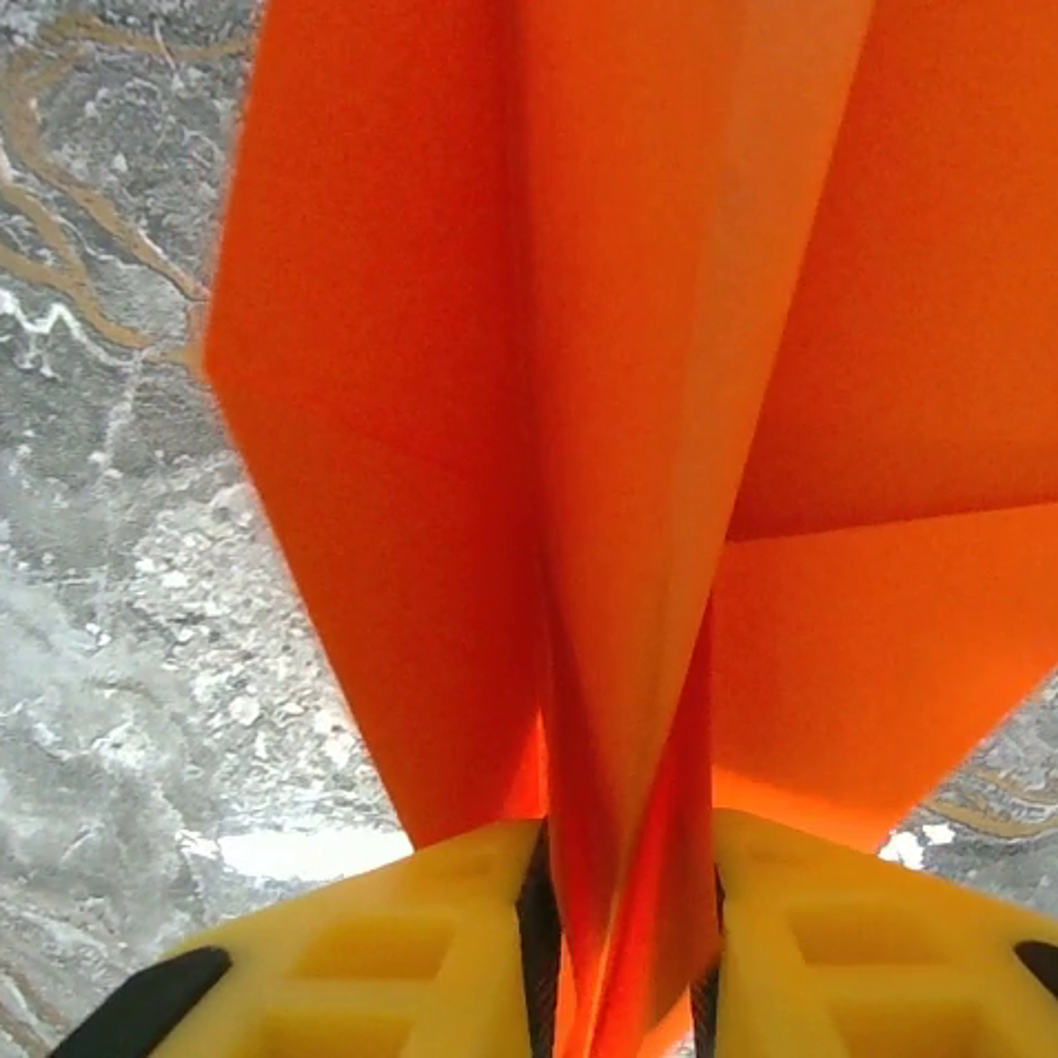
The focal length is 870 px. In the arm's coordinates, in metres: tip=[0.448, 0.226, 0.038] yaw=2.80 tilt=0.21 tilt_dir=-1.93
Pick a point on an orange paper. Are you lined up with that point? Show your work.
Orange paper: pixel (804, 309)
Going straight down, the gripper lands at: (620, 756)
Error right in the image ≈ 0.019 m
Error up in the image ≈ 0.057 m
Image right, in the arm's axes = (cos(yaw), sin(yaw)) = (cos(2.80), sin(2.80)) = (-0.942, 0.335)
Image up, in the arm's axes = (-sin(yaw), cos(yaw)) = (-0.335, -0.942)
Move = error right · image right + error up · image up = 0.019 · (-0.942, 0.335) + 0.057 · (-0.335, -0.942) = (-0.037, -0.047) m
Target = tip + move = (0.448, 0.226) + (-0.037, -0.047) = (0.411, 0.179) m
Length of the move = √((-0.037)² + (-0.047)²) = 0.060 m
Lined up (within 0.02 m)? 0.060 ≥ 0.02, so no
